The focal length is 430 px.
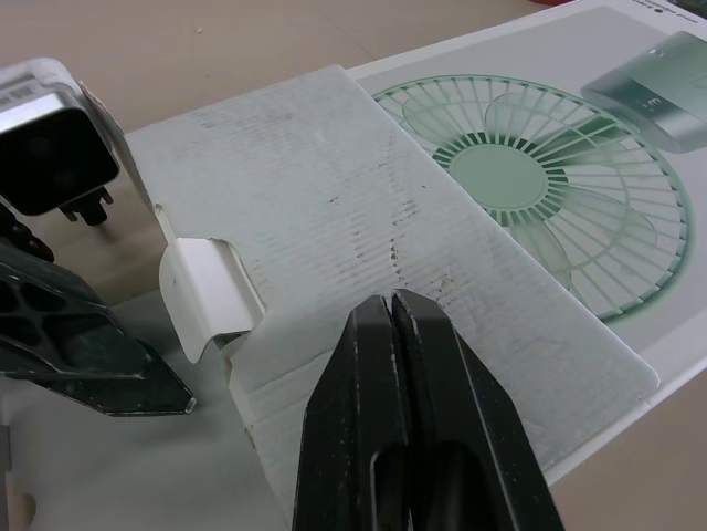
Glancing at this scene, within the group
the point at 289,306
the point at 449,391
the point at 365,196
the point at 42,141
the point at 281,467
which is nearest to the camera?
the point at 449,391

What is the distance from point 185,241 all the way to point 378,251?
0.165 feet

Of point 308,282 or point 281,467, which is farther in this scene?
point 308,282

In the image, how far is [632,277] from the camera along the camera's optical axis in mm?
112

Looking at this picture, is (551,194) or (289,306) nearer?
(289,306)

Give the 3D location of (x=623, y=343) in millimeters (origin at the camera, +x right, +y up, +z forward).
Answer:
(62, -18, 100)

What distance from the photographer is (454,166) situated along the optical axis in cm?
13.9

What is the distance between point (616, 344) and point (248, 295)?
88mm

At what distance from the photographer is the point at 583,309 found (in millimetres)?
106

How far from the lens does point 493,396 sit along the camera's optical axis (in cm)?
6.8

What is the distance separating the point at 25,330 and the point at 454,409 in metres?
0.10

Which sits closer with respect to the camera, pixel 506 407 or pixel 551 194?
pixel 506 407

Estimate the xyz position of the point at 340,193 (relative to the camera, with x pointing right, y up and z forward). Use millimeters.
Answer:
(-4, 22, 130)

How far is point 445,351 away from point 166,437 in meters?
0.13

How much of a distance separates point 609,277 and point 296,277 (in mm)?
81

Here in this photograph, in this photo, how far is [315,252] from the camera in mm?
117

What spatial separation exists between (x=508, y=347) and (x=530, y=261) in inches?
1.03

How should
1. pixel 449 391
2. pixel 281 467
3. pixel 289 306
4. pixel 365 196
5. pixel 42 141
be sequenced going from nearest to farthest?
pixel 449 391 < pixel 281 467 < pixel 289 306 < pixel 365 196 < pixel 42 141

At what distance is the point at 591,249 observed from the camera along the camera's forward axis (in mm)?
117

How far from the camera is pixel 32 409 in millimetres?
169

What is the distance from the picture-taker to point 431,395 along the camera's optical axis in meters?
0.06

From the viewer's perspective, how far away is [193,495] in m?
0.15

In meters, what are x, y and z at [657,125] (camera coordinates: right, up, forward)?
(0.105, 0.049, 0.149)
